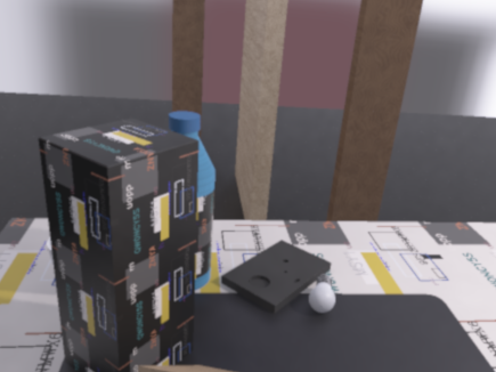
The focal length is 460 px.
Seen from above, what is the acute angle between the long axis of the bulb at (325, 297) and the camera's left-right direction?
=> Around 77 deg
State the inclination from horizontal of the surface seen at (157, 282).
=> Around 90 deg
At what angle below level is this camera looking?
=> Around 24 deg
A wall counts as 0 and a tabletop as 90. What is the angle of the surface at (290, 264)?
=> Around 88 deg
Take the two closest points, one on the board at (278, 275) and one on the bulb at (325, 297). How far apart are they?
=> Around 9 mm
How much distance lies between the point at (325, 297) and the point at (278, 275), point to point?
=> Around 69 mm
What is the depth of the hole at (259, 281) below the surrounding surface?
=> Around 5 mm
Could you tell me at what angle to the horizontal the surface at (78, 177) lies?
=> Around 90 deg
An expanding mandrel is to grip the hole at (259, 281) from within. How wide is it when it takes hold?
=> Around 24 mm
